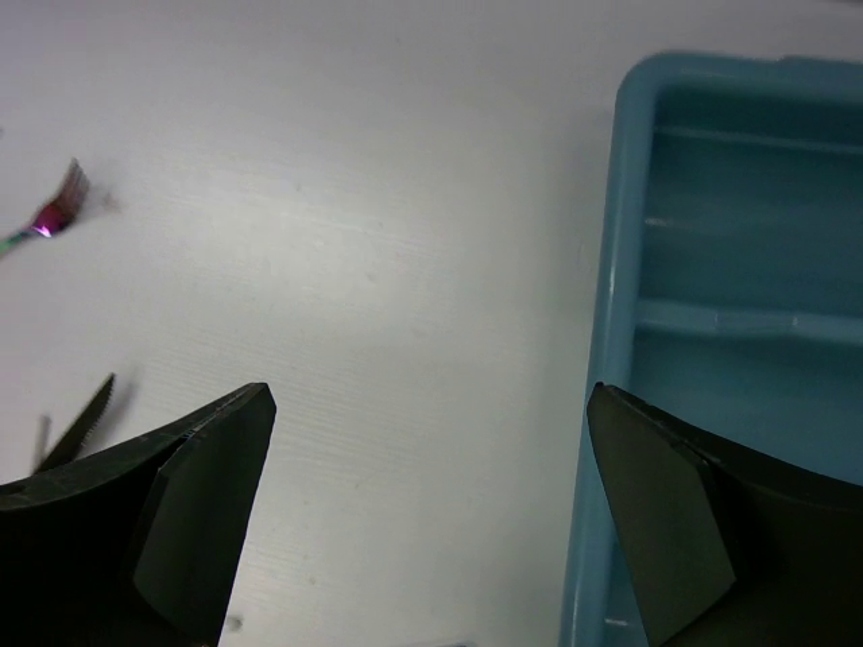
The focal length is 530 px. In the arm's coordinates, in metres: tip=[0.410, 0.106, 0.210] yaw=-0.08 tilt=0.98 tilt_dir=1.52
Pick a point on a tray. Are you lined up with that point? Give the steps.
Tray: pixel (607, 270)
Going straight down, the gripper lands at: (444, 391)
Offset right in the image ≈ 0.084 m
Offset up in the image ≈ 0.061 m
Image right, in the arm's axes = (cos(yaw), sin(yaw)) = (cos(-0.08), sin(-0.08)) = (0.997, -0.080)
Image up, in the arm's axes = (-sin(yaw), cos(yaw)) = (0.080, 0.997)
Move = offset right × image right + offset up × image up = 0.084 × (0.997, -0.080) + 0.061 × (0.080, 0.997) = (0.089, 0.054) m
Target = tip + move = (0.410, 0.106) + (0.089, 0.054) = (0.499, 0.160) m
Distance to move = √(0.089² + 0.054²) = 0.104 m
Lined up (within 0.02 m)? 0.104 ≥ 0.02, so no
